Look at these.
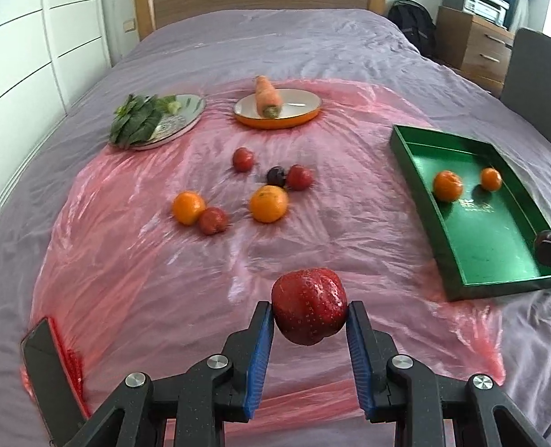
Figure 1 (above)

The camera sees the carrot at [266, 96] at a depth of 470 mm.
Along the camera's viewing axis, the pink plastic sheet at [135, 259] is 287 mm out.
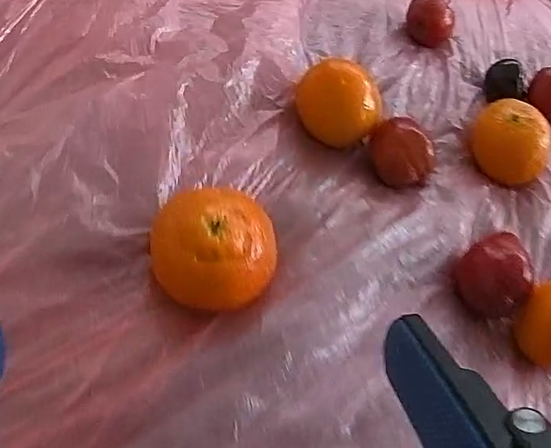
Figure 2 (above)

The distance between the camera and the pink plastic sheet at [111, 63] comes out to 209 mm.
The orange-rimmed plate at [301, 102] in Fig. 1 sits 528 mm from the camera.
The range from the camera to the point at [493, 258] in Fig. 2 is 178 mm.
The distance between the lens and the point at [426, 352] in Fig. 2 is 101 mm.
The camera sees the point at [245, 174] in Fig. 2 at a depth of 194 mm.
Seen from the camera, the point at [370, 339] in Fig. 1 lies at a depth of 85 mm.
